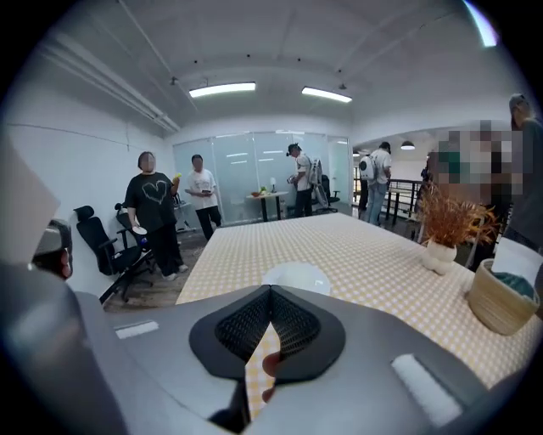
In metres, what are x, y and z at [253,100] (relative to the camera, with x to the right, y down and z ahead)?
(-0.473, -3.053, 2.588)

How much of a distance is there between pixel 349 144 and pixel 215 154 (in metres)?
3.965

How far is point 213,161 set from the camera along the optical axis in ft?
9.531

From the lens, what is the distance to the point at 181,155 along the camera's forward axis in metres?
2.672

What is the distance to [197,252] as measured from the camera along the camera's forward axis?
6.518ft

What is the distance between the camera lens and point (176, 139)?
8.263ft

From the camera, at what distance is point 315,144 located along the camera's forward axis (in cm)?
325.6

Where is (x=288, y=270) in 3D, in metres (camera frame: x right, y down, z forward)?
(0.045, 0.133, 0.317)

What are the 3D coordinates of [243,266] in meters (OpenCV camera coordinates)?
(-0.082, 0.139, 0.361)

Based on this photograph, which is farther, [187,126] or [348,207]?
[348,207]

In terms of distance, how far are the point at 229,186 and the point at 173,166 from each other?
1595 millimetres

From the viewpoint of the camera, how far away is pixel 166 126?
2.040 meters

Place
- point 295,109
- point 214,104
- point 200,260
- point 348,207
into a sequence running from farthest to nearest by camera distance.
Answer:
point 348,207 → point 295,109 → point 214,104 → point 200,260

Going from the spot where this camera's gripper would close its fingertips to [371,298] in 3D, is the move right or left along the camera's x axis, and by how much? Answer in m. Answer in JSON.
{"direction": "right", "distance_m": 0.213}

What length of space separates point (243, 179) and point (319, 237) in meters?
3.031

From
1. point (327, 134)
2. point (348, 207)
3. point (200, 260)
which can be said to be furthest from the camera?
point (348, 207)

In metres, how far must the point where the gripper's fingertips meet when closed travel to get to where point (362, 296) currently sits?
0.248

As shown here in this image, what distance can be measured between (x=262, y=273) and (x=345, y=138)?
15.422 feet

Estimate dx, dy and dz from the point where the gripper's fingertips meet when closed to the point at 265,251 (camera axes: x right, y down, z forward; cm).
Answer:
(-1.6, 5.9, 33.3)

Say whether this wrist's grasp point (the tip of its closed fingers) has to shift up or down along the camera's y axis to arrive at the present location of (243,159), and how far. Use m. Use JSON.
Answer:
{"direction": "up", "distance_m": 1.575}

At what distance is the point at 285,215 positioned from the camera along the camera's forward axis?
3510mm

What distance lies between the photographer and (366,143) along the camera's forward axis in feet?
9.909

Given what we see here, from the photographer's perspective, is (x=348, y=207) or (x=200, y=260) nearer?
(x=200, y=260)

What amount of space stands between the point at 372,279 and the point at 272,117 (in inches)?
151.06

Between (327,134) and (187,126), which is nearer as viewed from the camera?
(187,126)

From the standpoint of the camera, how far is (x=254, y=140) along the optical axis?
9.717 ft

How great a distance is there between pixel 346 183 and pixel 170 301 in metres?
4.935
